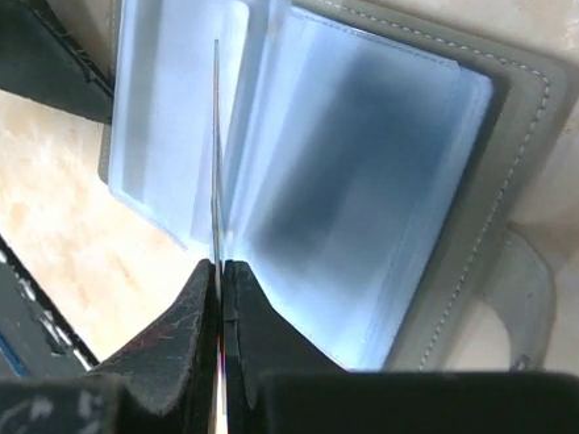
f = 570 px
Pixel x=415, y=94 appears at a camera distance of 5.7 in.
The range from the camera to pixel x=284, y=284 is 7.2 in.
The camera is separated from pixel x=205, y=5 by 6.8 in.
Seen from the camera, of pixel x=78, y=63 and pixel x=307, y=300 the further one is pixel x=78, y=63.
